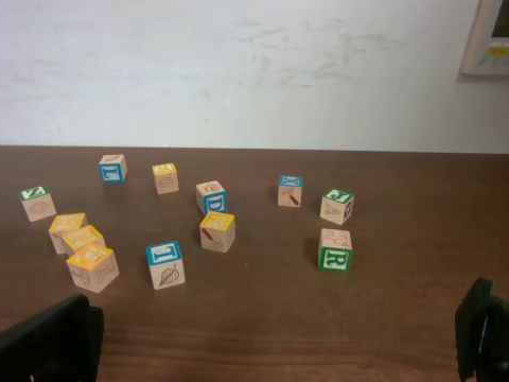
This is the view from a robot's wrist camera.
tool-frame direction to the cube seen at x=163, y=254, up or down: down
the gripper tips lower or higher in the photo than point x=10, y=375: higher
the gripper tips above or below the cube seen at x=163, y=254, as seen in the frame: below
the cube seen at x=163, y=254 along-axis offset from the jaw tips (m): 0.20
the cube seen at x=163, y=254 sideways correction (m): 0.09 left
